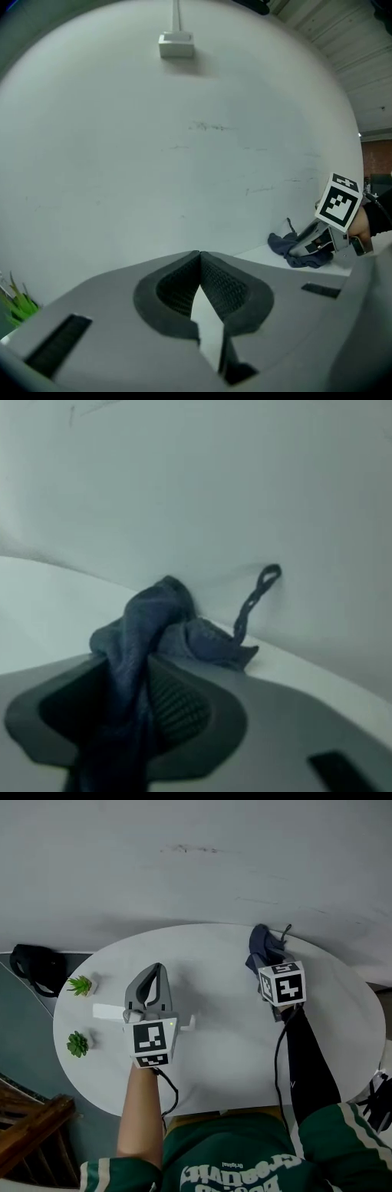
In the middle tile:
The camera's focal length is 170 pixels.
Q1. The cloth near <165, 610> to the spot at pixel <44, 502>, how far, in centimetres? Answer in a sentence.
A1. The distance is about 17.6 centimetres.

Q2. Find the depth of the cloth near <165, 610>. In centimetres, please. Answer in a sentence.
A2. The cloth near <165, 610> sits about 12.2 centimetres away.

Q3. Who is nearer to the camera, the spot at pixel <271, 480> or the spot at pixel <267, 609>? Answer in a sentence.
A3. The spot at pixel <271, 480> is nearer the lens.

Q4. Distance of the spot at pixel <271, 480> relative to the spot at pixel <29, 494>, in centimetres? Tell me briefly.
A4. Just about 24.0 centimetres.

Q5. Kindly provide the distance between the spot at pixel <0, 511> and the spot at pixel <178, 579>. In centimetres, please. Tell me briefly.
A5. Looks like 33.4 centimetres.

